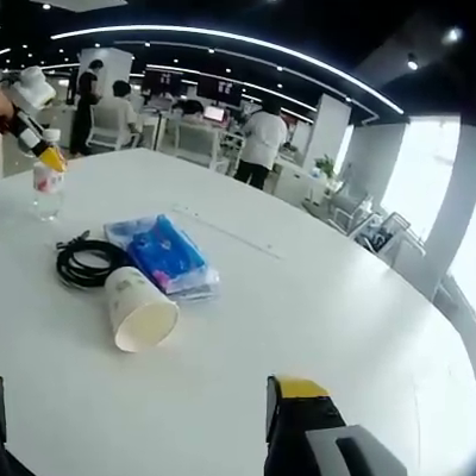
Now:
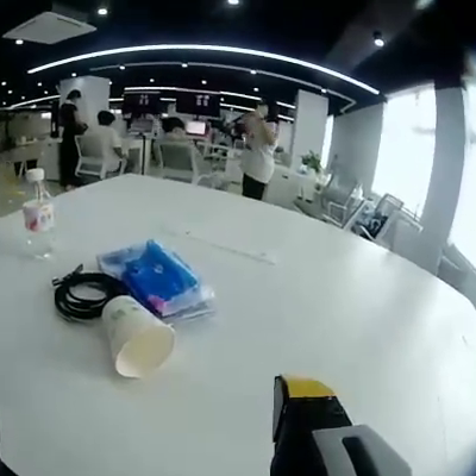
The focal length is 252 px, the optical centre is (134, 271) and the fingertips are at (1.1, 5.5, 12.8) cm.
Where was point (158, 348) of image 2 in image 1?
[161, 324]
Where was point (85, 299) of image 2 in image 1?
[88, 266]
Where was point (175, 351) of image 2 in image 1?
[176, 330]
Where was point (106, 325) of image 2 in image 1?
[109, 295]
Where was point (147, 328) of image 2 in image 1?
[151, 302]
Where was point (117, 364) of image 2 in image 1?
[116, 337]
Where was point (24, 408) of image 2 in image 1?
[17, 375]
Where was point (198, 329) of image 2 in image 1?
[199, 310]
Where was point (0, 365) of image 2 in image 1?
out of view
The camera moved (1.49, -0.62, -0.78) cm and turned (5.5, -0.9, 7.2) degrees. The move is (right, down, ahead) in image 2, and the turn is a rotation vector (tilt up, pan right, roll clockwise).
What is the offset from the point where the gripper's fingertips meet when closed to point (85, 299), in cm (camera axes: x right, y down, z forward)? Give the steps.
Match in image 1: (88, 266)
Lens distortion: small
With the camera's turn undone = (88, 266) rotated by (-5.5, 0.9, -7.2) degrees = (93, 296)
Disparity in x = 93 - 85 = 8 px, too small to triangulate
Depth by eye ≈ 35.5 cm
Right of the camera ≈ -7.1 cm
Down from the camera ≈ 4.0 cm
From the fingertips = (right, down, depth) - fingertips = (-7.1, 4.0, 35.5) - (1.1, 5.5, 12.8) = (-8.2, -1.5, 22.7) cm
Would closing now pinch that exact spot? no
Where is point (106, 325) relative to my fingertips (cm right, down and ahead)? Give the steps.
Match in image 1: (109, 295)
Lens distortion: too large to triangulate
Depth by eye ≈ 29.3 cm
Right of the camera ≈ -3.4 cm
Down from the camera ≈ 6.4 cm
From the fingertips = (right, down, depth) - fingertips = (-3.4, 6.4, 29.3) - (1.1, 5.5, 12.8) = (-4.5, 0.9, 16.5) cm
Would closing now pinch that exact spot? no
